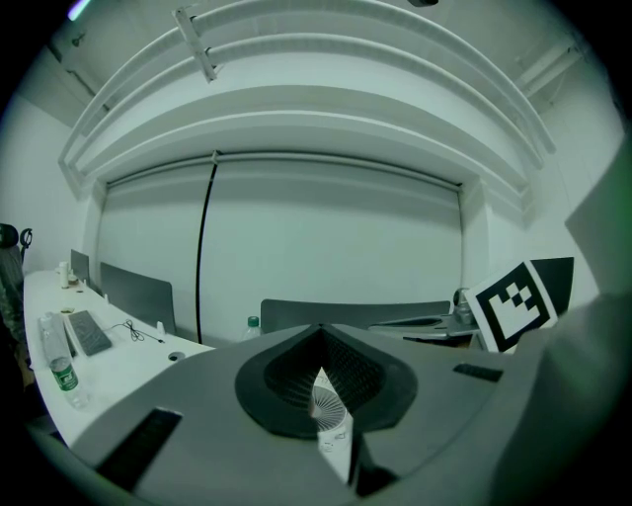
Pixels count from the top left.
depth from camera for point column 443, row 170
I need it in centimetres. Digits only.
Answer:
74.6
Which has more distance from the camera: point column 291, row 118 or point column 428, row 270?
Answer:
point column 428, row 270
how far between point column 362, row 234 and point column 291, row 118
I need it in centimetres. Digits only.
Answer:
72.7
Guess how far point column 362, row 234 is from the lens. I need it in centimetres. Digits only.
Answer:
79.7
